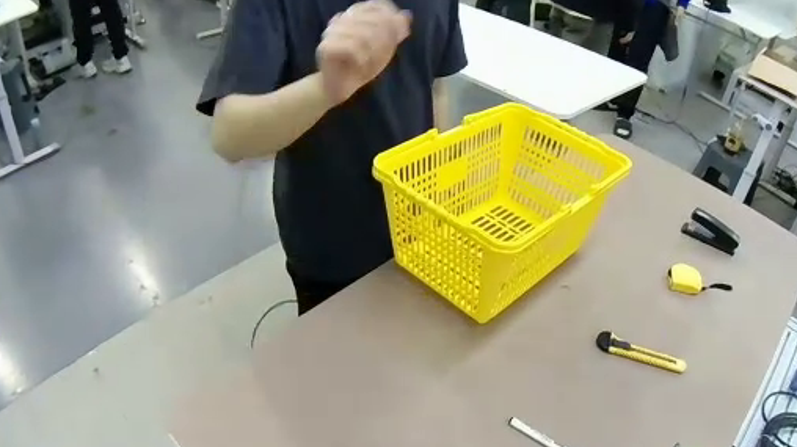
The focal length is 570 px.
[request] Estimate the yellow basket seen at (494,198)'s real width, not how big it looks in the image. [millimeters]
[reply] About 308 mm, judging by the image.
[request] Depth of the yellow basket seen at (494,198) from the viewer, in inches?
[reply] 41.2 in or so.
